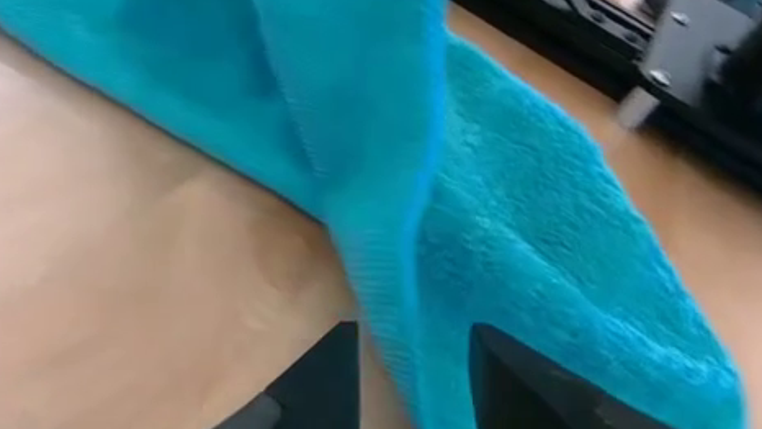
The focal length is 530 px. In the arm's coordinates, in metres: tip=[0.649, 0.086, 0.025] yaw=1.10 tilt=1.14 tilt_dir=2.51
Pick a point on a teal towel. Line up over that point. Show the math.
Teal towel: pixel (301, 69)
Spot straight below the gripper: (367, 407)
Offset right in the picture ≈ -0.032 m
Offset up in the picture ≈ 0.072 m
Picture right, in the arm's axes = (cos(yaw), sin(yaw)) = (cos(1.10), sin(1.10)) = (0.454, 0.891)
Picture up, in the arm's axes = (-sin(yaw), cos(yaw)) = (-0.891, 0.454)
Move = offset right · picture right + offset up · picture up = -0.032 · (0.454, 0.891) + 0.072 · (-0.891, 0.454) = (-0.079, 0.004) m
Goal = tip + move = (0.649, 0.086) + (-0.079, 0.004) = (0.570, 0.090) m
Length of the move = √((-0.079)² + 0.004²) = 0.079 m
Lined up to begin with (within 0.02 m)? 0.079 ≥ 0.02, so no
